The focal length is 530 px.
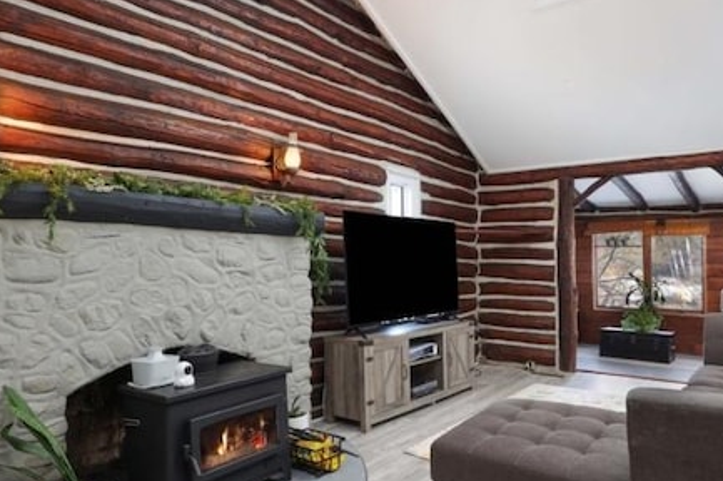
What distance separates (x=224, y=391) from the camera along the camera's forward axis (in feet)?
9.37

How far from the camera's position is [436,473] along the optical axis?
2429 millimetres

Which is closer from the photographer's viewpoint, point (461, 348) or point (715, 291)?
point (461, 348)

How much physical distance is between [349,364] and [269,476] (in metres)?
1.31

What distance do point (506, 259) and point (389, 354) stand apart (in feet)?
9.19

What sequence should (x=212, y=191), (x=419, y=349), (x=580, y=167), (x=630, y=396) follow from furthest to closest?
(x=580, y=167) > (x=419, y=349) > (x=212, y=191) > (x=630, y=396)

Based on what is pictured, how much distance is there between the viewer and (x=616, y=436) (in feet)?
7.90

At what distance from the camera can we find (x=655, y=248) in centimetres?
855

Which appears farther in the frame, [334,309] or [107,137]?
[334,309]

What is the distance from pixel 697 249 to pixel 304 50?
7137 mm

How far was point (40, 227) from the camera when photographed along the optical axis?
2713mm

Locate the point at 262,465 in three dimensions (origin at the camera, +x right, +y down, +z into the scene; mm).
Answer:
(-563, 1307, 3075)

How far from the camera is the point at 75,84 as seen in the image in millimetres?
3325

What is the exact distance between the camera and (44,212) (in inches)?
106

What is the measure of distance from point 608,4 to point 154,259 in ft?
12.5

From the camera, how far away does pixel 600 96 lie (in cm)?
498

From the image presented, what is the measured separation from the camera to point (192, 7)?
13.0 ft

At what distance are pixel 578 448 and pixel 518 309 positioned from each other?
4.29 meters

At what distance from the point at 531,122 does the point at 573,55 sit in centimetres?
108

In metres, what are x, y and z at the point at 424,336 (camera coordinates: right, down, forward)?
(0.61, 0.92, 4.96)

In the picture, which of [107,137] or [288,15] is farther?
[288,15]

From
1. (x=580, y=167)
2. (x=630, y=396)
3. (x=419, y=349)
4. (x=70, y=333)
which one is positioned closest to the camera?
(x=630, y=396)

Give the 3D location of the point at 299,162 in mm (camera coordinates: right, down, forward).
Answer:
(-476, -610, 4351)
